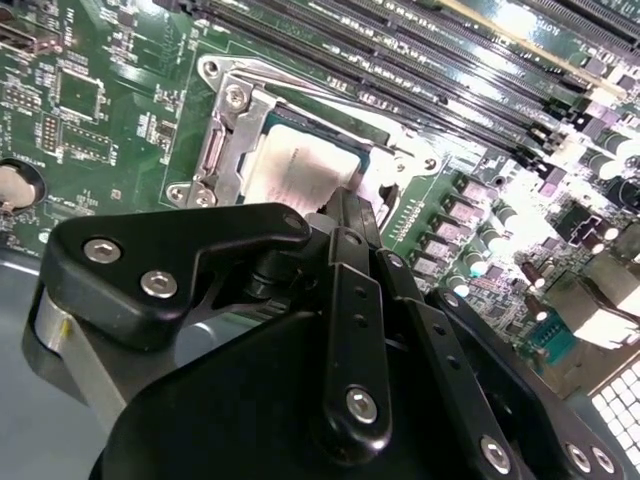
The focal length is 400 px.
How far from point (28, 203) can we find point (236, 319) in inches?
4.34

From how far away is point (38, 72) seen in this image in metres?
0.150

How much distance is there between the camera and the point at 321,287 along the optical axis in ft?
0.327

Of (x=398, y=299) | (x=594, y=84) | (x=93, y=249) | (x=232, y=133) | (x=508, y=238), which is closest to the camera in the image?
(x=93, y=249)

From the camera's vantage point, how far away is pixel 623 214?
0.177m

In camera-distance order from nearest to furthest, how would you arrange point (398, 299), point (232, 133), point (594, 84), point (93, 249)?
point (93, 249)
point (398, 299)
point (594, 84)
point (232, 133)

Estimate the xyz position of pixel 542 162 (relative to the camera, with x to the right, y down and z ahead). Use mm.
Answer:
(86, -28, 150)

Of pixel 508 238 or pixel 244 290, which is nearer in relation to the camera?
pixel 244 290

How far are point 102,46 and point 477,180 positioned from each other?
0.514 ft

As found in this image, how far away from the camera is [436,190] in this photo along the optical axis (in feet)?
0.569

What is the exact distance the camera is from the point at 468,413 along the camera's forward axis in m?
0.073

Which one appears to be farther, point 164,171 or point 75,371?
point 164,171

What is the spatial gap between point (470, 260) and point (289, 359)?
0.134 m

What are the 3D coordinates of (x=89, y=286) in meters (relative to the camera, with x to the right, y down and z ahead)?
(-0.040, 0.009, 0.068)

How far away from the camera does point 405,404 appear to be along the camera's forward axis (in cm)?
7.9

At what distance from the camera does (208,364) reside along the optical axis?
0.224ft

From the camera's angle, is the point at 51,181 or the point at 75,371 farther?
the point at 51,181

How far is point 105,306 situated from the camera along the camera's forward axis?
69 millimetres

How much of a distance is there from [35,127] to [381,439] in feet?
0.585

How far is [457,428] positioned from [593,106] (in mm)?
125

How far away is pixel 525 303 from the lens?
0.204 metres

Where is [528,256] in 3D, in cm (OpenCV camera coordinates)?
(10.2, 1.0, 19.1)
